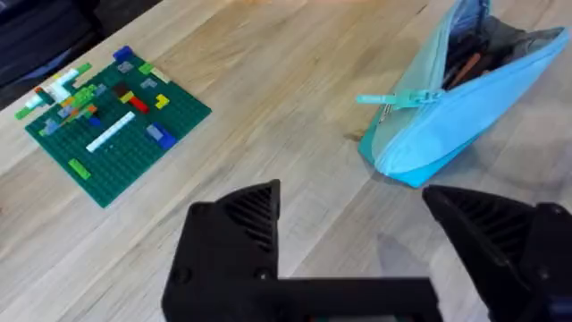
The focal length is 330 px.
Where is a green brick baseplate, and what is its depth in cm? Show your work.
Location: (112, 121)
Opposite edges: (63, 168), (164, 78)
Size in the image = √((164 − 63)² + (168 − 78)²) = 135 px
Actual size ≈ 15.8 cm
Distance = focal length × actual size ÷ size in the image = 330 × 15.8 ÷ 135 = 38.6 cm
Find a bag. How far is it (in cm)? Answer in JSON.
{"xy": [456, 112], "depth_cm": 28.6}
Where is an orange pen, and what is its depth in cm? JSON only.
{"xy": [465, 67], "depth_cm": 35.9}
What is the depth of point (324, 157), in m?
0.360
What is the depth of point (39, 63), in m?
1.130
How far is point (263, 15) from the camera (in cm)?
46.8
